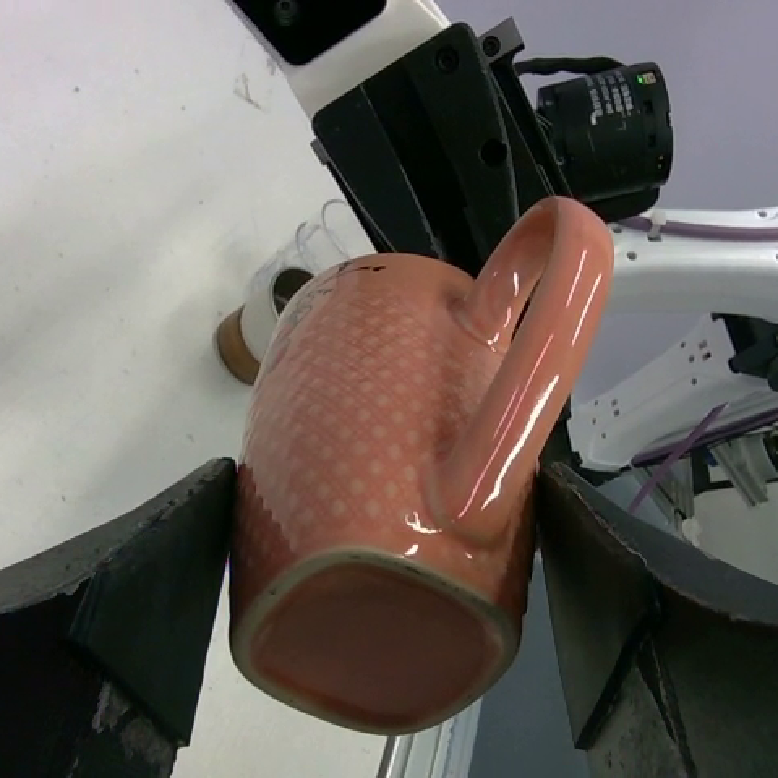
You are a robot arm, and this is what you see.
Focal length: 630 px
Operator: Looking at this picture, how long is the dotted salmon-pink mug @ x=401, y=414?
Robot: Roughly 10.9 centimetres at its longest.
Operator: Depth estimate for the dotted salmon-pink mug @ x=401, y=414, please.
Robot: 12.2 centimetres, roughly.
